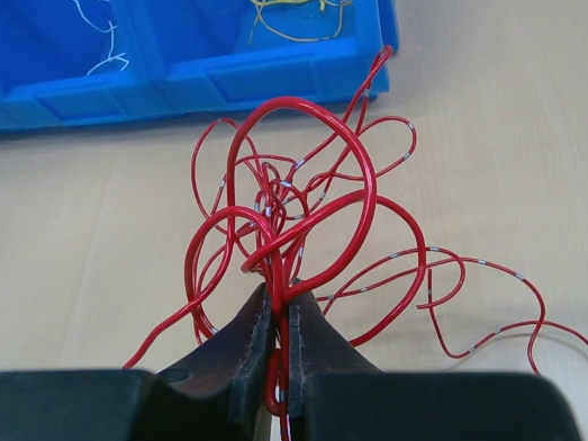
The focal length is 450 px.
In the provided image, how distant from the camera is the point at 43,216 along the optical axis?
0.35 m

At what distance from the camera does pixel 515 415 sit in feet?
0.10

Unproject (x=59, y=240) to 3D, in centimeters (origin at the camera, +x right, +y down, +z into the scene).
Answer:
(-17.5, 1.5, 33.1)

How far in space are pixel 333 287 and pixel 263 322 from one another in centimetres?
14.1

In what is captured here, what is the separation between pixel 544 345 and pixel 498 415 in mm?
197

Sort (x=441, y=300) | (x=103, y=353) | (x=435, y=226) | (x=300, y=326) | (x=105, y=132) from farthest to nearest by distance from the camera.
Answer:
(x=105, y=132) > (x=103, y=353) > (x=435, y=226) > (x=441, y=300) > (x=300, y=326)

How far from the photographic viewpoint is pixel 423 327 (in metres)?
0.22

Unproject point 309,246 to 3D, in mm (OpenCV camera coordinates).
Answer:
(9, 16, 260)

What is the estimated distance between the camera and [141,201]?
324 mm

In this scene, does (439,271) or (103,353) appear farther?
(103,353)

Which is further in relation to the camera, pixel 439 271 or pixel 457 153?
pixel 457 153

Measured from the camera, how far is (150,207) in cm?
31.8

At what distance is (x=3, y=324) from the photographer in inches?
12.04

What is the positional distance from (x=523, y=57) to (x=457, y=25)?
56 millimetres

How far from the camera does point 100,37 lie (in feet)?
1.43

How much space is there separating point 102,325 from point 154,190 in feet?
0.33

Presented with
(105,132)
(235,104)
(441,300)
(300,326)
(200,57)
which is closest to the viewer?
(300,326)

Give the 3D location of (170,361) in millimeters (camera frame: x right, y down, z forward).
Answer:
(-71, 81, 252)

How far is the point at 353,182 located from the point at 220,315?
4.42 inches

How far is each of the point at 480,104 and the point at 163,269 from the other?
225 mm

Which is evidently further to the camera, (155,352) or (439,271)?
(155,352)

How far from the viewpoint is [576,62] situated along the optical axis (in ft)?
0.88

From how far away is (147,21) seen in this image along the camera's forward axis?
0.912ft
